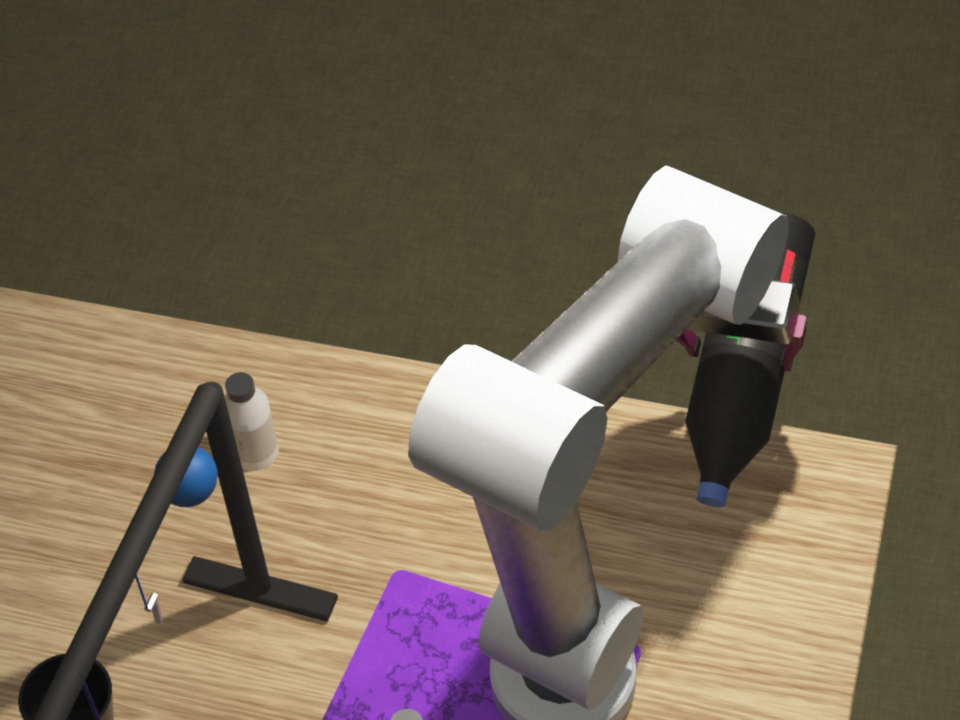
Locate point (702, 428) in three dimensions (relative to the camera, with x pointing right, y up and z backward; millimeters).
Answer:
(225, -69, -2218)

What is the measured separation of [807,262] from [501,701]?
56.1 centimetres

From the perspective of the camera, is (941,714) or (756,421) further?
(941,714)

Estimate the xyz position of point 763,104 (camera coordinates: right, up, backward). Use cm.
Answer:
(46.1, 41.5, -357.3)

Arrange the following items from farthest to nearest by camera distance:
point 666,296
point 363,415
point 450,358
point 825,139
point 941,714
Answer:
1. point 825,139
2. point 941,714
3. point 363,415
4. point 666,296
5. point 450,358

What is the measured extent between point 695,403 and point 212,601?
0.535m

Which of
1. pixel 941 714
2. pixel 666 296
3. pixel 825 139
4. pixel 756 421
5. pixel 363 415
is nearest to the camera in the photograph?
pixel 666 296

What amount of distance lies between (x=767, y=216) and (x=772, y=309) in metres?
0.154

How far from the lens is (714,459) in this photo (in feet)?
7.260

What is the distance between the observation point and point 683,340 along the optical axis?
7.326 feet

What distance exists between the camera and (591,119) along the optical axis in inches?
140.66

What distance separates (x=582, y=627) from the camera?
78.91 inches

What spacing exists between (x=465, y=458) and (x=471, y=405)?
1.62 inches

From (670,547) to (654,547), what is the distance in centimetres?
1.6

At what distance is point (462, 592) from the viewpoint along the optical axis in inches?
88.45

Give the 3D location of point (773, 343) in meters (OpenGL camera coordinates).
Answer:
(0.299, 0.017, -2.237)

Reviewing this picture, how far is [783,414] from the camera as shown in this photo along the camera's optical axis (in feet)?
10.521

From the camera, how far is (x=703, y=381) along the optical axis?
2235 mm

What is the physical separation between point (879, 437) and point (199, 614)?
127.4 cm

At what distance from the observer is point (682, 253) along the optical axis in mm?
1923

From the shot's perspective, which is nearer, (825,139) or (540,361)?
(540,361)

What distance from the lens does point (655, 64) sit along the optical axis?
11.939 feet
